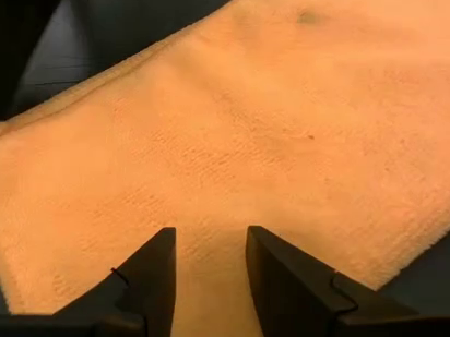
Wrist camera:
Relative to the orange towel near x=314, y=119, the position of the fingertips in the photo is lower.
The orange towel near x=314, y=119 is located 7cm from the end effector's fingertips.
